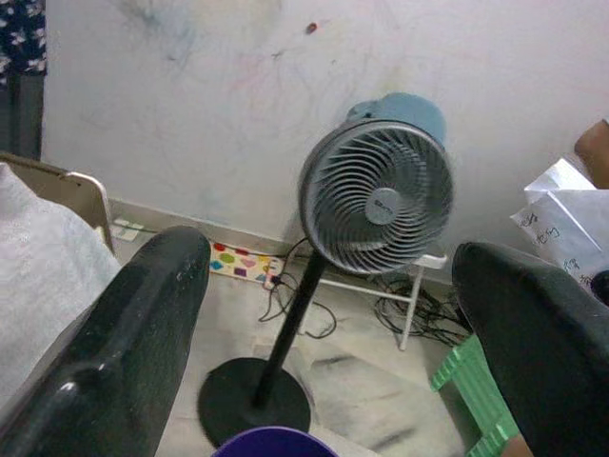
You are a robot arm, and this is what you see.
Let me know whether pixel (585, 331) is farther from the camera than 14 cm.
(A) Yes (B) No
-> (B)
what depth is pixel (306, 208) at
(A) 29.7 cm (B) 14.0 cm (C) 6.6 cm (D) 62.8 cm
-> (D)
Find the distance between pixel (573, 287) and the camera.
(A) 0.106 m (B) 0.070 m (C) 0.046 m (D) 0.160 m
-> (B)
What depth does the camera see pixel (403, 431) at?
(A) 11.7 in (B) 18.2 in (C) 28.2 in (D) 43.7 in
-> (D)
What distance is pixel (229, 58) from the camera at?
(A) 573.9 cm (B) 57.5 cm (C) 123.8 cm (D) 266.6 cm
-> (C)
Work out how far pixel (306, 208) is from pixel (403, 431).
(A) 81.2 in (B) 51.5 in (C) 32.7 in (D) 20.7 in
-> (C)
